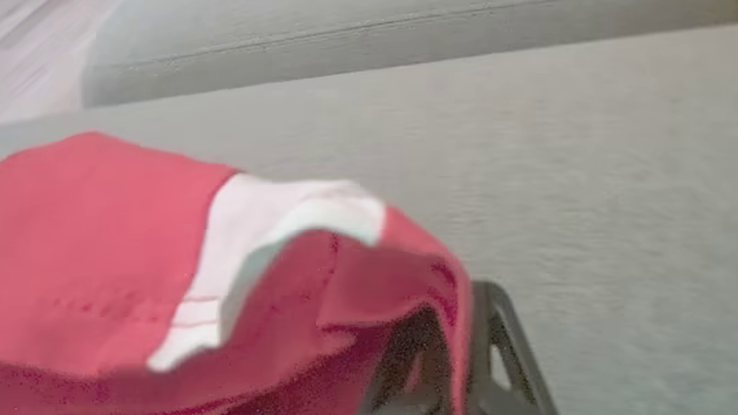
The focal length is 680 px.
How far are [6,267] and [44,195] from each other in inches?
0.76

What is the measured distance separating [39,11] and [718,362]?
2205 millimetres

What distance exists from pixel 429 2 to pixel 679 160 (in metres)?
0.318

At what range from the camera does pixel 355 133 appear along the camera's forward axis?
1.033ft

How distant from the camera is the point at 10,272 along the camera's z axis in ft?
0.401

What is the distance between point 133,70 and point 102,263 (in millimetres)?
520

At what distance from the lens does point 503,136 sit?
28.0 centimetres

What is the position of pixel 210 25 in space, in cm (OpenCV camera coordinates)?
(-12.7, -14.8, 58.3)

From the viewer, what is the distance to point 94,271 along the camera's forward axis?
4.57 inches

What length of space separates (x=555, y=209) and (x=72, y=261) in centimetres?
16.2

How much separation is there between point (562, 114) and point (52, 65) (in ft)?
5.338

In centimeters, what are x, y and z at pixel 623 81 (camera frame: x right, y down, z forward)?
(11.3, -5.6, 29.4)

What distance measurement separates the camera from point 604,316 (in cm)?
19.1

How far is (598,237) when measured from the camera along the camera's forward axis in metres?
0.216

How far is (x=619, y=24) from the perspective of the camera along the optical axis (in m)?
0.480

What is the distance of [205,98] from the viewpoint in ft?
1.320

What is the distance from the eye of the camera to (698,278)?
19.2cm

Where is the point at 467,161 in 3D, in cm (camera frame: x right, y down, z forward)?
(4.0, -1.9, 27.2)
